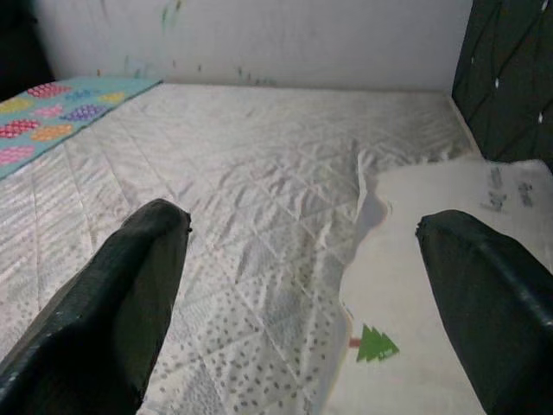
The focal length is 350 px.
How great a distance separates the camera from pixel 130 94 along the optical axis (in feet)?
4.54

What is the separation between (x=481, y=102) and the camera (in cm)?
96.1

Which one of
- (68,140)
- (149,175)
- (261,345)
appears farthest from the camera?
(68,140)

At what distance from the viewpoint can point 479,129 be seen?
3.153 ft

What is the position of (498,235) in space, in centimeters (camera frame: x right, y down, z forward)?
(5.0, 0.7, 8.0)

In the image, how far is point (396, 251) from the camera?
428mm

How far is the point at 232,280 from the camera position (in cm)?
60.5

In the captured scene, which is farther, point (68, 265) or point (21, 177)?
point (21, 177)

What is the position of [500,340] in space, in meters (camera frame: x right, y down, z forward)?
(0.044, 0.026, 0.070)

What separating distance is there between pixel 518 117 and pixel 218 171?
0.68m

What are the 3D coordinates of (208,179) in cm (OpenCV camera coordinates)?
(-17.0, -6.6, 86.9)

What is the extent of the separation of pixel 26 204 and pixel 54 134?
1.317ft

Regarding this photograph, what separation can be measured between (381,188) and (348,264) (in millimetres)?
142

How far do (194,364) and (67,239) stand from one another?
15.94 inches

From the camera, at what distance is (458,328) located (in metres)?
0.09

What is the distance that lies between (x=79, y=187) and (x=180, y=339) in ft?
1.79

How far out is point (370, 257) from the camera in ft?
1.52

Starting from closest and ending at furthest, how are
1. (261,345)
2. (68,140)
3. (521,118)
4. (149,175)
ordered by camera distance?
(261,345) < (521,118) < (149,175) < (68,140)

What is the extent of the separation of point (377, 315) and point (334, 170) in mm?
549

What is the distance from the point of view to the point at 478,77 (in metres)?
1.01

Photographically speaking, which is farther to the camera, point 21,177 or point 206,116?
point 206,116

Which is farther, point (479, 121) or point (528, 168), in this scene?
point (479, 121)

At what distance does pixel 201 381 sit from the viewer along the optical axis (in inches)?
18.29
